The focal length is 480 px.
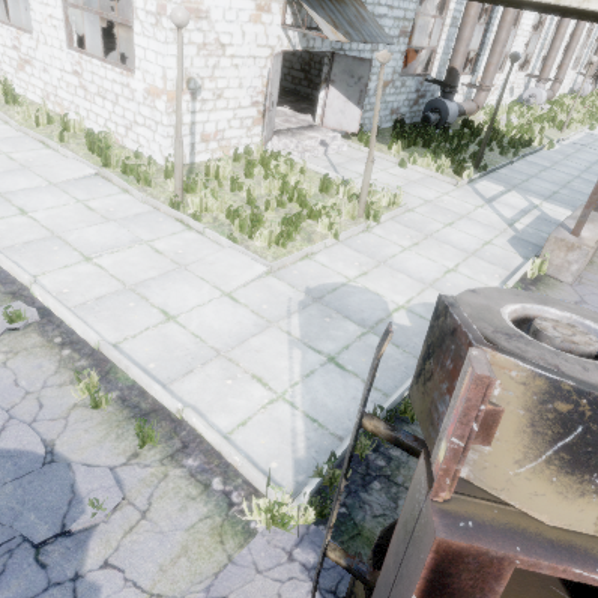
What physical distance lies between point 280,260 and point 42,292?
3574 millimetres

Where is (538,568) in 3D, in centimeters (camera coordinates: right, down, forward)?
(101, 114, 200)

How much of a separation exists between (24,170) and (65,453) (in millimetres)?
7618

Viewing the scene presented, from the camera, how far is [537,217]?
12490mm

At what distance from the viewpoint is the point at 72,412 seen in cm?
513

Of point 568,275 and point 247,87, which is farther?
point 247,87

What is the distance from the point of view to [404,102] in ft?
61.8

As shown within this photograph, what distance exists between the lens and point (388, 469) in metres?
5.06

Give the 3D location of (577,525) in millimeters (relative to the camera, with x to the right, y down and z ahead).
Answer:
(1272, 1029, 2153)

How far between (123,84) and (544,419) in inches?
473

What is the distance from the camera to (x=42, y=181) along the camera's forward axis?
32.2 feet

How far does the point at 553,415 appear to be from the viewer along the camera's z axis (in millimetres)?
2048

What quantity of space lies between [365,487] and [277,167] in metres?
8.25

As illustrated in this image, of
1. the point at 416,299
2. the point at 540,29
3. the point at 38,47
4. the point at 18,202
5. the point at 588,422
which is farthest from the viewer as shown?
the point at 540,29

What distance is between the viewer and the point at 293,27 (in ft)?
39.3

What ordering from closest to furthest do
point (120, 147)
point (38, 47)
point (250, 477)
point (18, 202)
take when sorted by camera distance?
point (250, 477), point (18, 202), point (120, 147), point (38, 47)

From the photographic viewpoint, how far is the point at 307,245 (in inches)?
360

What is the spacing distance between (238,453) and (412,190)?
32.3ft

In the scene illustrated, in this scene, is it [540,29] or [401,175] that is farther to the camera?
[540,29]

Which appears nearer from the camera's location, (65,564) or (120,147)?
(65,564)

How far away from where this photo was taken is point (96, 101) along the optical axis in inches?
486

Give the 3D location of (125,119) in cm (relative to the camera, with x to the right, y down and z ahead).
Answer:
(-421, -438, 1184)

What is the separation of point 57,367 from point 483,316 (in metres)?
4.88
